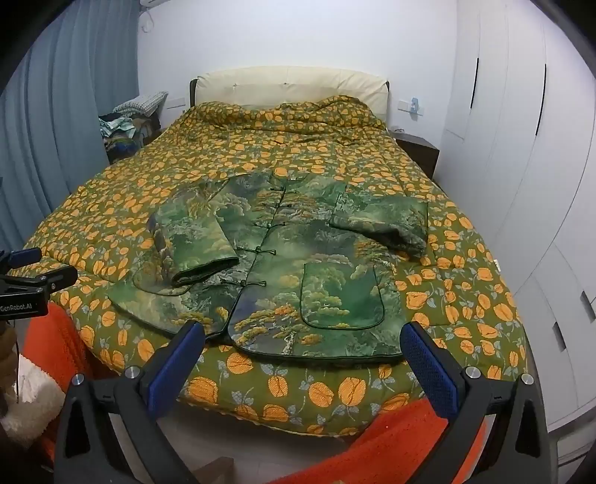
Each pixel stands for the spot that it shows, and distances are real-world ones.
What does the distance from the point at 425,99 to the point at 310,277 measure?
2365mm

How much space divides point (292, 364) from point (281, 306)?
3.74 inches

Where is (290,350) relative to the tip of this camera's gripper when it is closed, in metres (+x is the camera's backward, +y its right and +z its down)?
(-0.163, -0.016, 0.091)

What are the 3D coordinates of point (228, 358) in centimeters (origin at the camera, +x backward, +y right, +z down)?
(-29.4, -10.4, 14.6)

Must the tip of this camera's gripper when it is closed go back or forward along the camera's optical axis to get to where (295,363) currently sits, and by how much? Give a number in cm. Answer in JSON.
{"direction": "forward", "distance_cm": 17.1}

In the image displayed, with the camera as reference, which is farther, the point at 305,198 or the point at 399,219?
the point at 305,198

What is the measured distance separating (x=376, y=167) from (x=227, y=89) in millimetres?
1606

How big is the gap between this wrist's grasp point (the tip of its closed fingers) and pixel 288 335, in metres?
0.200

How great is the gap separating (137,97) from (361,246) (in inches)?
108.76

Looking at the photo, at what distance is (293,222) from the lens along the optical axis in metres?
0.557

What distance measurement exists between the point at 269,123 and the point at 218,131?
1.206ft

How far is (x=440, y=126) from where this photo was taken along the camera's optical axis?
1.806 m

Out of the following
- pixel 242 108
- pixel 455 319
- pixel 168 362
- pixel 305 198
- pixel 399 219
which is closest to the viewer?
pixel 168 362

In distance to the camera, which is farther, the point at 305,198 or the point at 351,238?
the point at 305,198

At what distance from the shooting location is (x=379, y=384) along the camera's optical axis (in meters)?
0.275

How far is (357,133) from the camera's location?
1.450 metres

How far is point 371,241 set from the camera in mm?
500

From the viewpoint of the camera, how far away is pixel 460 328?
1.112 ft

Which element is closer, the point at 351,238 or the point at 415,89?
the point at 351,238

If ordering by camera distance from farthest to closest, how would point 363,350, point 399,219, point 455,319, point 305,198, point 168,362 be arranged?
point 305,198 > point 399,219 > point 455,319 > point 363,350 > point 168,362

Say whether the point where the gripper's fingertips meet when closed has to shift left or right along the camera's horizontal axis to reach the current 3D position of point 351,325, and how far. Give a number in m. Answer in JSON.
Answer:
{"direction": "right", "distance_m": 0.074}

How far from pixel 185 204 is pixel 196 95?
6.296 ft

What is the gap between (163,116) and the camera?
1902mm

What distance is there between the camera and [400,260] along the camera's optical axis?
477 millimetres

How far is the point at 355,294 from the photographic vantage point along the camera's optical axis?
1.238 feet

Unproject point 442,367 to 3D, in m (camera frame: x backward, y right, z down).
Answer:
(-0.069, 0.055, 0.043)

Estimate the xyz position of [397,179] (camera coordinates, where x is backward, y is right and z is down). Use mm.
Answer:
(-859, 399, -317)
